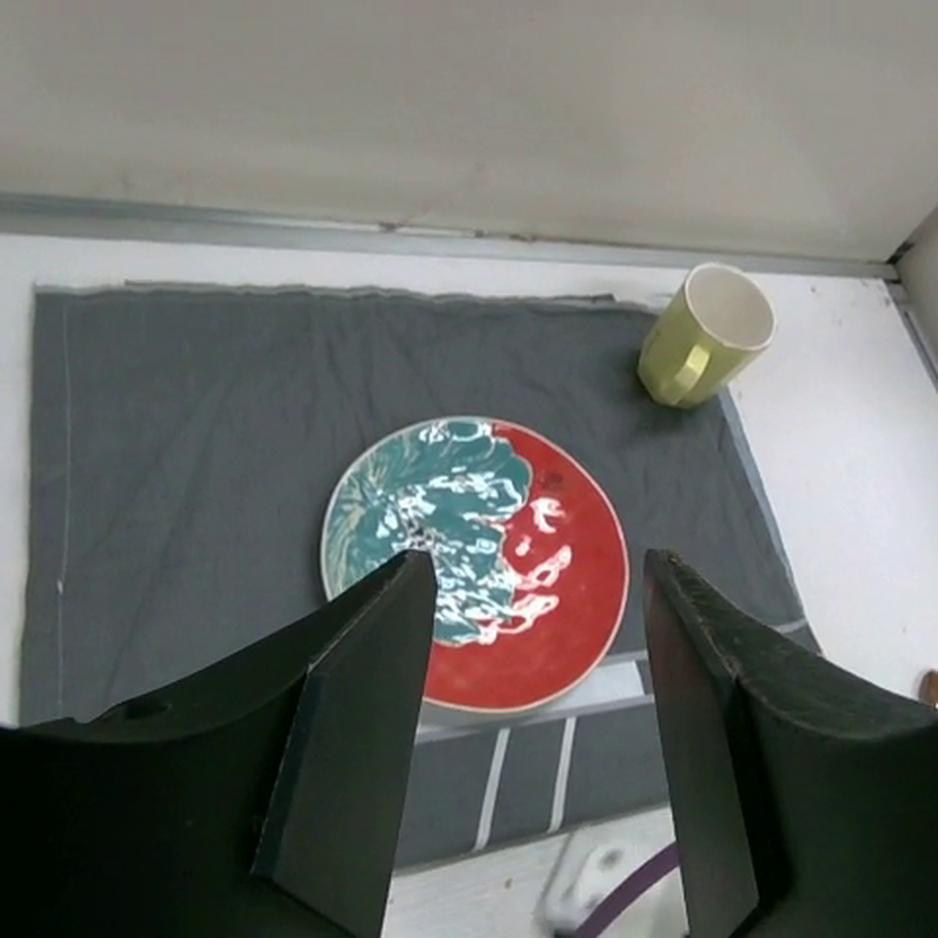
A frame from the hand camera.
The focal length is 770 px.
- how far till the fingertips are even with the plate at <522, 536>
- That'd be 23.8 cm.
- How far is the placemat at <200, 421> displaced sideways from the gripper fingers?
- Probably 23.9 cm to the left.
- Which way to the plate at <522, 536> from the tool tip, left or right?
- Left, judging by the image.
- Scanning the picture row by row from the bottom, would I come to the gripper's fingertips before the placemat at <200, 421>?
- Yes.
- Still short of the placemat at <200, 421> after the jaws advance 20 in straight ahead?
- No
